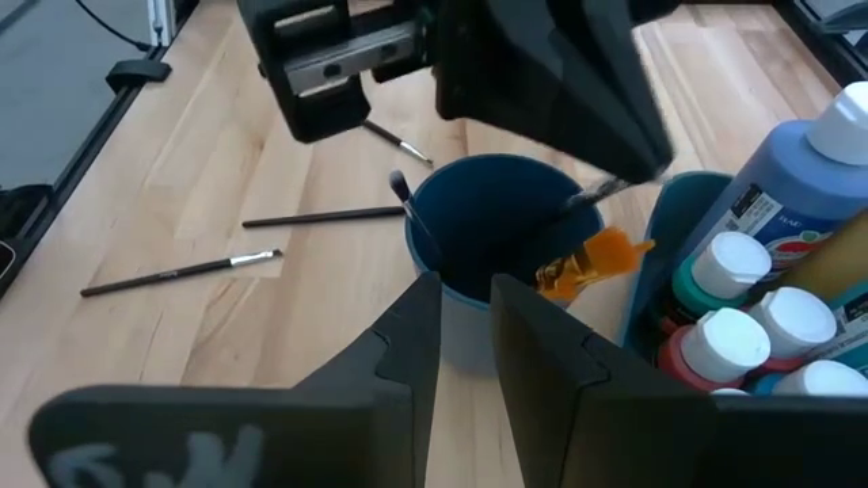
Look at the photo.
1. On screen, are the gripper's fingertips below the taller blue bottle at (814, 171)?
Yes.
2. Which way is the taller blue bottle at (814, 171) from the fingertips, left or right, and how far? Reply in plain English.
Lining my fingers up with the taller blue bottle at (814, 171) takes a sideways move of 0.153 metres right.
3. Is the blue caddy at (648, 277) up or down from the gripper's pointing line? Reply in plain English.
For pointing at the blue caddy at (648, 277), the required vertical shift in the end effector's frame is down.
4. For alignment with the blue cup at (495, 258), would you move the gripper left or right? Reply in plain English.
Relative to the end effector, the blue cup at (495, 258) falls on the right.
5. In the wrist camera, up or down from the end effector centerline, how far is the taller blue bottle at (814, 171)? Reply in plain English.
The vertical component of the taller blue bottle at (814, 171)'s offset from the gripper axis, in the wrist image, is 0.021 metres up.
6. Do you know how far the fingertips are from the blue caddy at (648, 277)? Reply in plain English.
The distance from the fingertips to the blue caddy at (648, 277) is 0.210 metres.
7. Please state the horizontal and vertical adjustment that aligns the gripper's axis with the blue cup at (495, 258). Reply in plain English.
To center the blue cup at (495, 258) on the tool axis, the gripper moves 0.027 metres right and 0.040 metres down.
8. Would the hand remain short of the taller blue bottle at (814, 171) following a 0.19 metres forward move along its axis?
no
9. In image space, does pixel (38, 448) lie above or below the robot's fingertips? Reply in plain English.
In the shot, pixel (38, 448) is below the robot's fingertips.
